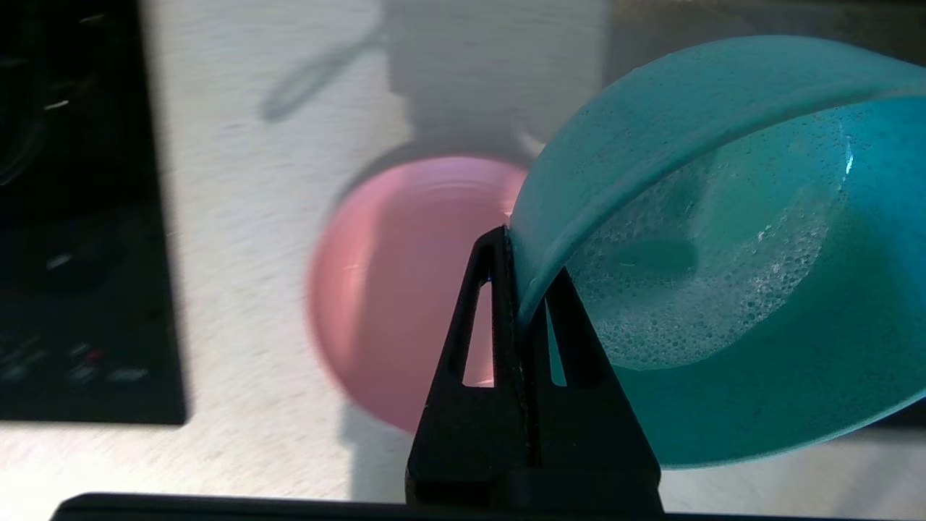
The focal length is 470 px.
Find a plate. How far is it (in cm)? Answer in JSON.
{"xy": [404, 289], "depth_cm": 32.5}
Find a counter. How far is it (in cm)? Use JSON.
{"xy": [247, 218], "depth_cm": 31.2}
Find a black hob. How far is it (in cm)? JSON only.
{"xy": [79, 218], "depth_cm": 30.6}
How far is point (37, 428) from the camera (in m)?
0.35
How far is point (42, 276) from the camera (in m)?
0.32
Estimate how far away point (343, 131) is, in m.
0.30
